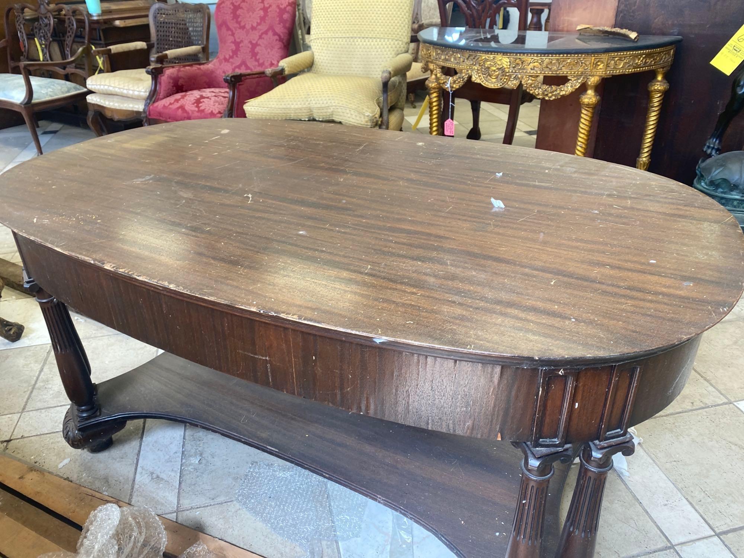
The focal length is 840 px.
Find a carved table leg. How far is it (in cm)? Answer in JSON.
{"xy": [73, 375], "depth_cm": 222.6}
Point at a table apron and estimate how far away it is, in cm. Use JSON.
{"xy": [371, 370], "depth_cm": 160.9}
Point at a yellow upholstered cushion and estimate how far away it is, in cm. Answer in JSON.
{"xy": [327, 99], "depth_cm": 340.2}
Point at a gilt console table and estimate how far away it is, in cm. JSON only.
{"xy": [541, 62], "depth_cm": 305.6}
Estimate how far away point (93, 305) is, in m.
1.850
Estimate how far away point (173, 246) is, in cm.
179.6
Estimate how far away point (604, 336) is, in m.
1.534
